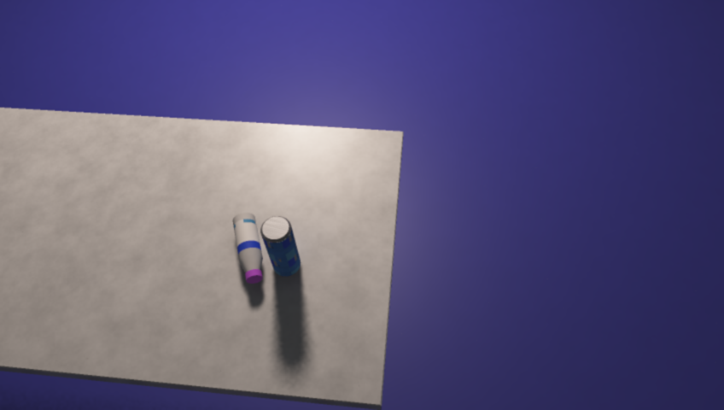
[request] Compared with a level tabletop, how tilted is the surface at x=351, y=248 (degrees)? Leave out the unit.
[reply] 0
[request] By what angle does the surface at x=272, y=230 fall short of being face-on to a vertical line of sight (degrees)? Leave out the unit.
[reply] 0
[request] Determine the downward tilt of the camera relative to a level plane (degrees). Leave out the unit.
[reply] 56
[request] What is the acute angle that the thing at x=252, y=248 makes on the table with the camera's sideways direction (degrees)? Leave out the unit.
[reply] 75
